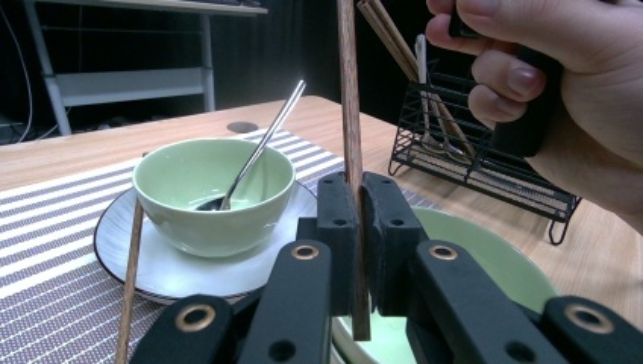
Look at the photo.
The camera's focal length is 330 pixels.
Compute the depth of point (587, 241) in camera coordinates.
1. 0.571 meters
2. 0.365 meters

2

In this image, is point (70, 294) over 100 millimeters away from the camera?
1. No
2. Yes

2

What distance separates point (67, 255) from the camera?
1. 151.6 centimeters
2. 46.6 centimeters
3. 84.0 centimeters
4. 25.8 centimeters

4

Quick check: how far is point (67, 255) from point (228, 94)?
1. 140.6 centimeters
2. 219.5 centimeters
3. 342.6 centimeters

2

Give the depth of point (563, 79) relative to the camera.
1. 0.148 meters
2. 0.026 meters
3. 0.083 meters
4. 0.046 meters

1

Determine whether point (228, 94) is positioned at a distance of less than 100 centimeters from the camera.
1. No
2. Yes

1

